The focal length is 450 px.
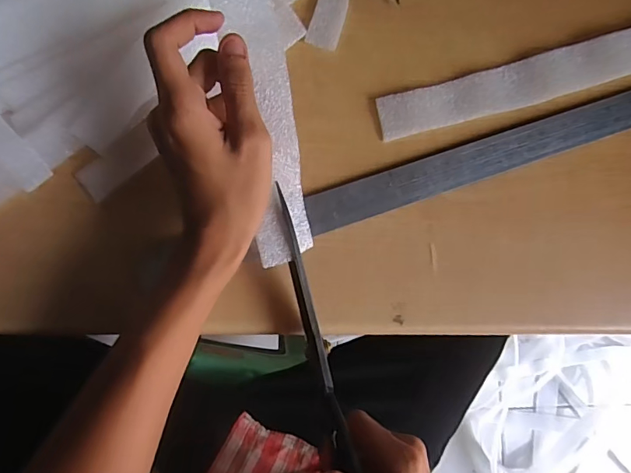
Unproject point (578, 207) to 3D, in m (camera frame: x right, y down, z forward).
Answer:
(0.199, -0.022, 0.362)

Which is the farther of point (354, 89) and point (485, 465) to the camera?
point (485, 465)

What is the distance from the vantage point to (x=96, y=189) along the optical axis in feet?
0.986

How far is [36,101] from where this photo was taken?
0.279 metres

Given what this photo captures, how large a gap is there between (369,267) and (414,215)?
0.171 ft

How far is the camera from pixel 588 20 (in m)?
0.377

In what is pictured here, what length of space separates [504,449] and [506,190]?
0.950m

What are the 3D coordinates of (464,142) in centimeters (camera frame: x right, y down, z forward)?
(11.3, -7.2, 35.3)

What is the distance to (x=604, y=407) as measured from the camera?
1.144m

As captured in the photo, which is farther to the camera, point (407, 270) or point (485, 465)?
point (485, 465)

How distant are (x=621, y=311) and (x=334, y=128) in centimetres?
25.9

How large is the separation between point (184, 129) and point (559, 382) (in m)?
1.181

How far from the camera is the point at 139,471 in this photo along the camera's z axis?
266 millimetres

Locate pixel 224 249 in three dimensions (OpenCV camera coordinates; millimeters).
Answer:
(-53, 7, 253)

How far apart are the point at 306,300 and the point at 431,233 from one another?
4.39 inches

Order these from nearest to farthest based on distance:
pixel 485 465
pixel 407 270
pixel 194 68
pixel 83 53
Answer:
pixel 194 68, pixel 83 53, pixel 407 270, pixel 485 465

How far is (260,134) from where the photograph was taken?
0.798 ft

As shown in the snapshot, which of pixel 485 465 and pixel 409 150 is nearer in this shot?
pixel 409 150

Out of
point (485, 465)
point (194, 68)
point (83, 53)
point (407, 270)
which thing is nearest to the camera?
point (194, 68)

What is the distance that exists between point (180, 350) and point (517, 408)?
1081 mm

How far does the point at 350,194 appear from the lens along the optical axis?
33.1cm

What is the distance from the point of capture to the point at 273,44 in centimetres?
26.1

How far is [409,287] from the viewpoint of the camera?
0.337 meters
